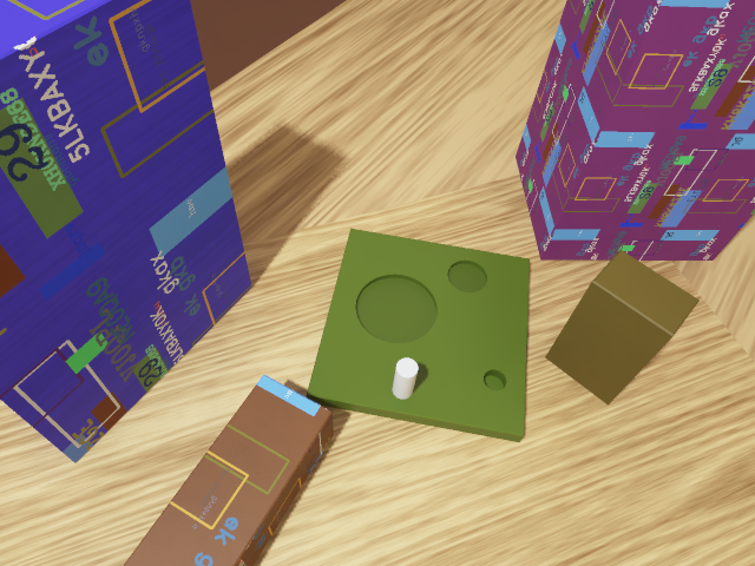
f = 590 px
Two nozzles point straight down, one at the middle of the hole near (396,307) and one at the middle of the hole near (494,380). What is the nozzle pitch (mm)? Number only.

73

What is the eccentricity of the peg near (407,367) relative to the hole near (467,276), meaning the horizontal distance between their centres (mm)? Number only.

91

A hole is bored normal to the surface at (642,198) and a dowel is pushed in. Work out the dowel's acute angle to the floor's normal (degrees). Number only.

90

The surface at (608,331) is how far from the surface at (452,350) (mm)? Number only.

87

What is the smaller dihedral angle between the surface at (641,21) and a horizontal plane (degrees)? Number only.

90

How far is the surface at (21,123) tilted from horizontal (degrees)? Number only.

90

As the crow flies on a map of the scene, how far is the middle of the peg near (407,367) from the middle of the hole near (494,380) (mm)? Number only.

54

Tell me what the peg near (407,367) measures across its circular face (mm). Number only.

12

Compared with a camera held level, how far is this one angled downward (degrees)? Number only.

55

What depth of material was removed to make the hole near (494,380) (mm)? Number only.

8

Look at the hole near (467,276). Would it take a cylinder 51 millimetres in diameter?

No

